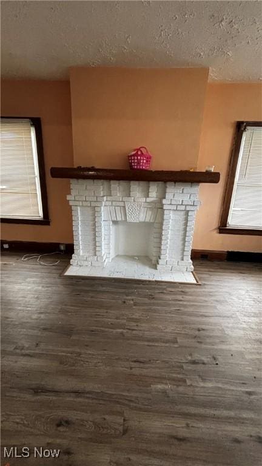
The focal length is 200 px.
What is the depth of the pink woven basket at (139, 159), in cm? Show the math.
Opposite edges: (127, 157), (151, 157)
Actual size ≈ 26.1 cm
Apparent size = 151 - 127 = 24 px
Distance = focal length · actual size / apparent size = 200 · 26.1 / 24 = 217.5 cm
